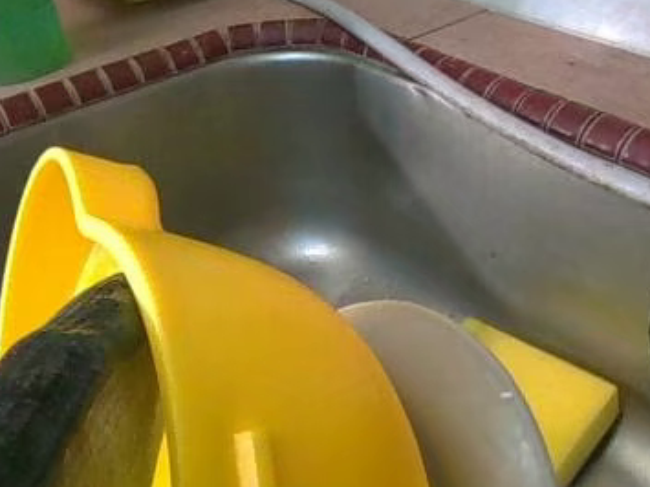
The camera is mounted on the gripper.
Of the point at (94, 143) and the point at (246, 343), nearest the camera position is the point at (246, 343).
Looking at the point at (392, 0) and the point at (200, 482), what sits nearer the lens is the point at (200, 482).
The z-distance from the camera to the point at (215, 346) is 0.08 meters.
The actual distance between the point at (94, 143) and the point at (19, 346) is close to 0.36 meters.
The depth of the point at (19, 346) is 0.08 meters.
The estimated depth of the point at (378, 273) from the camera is 0.45 meters.
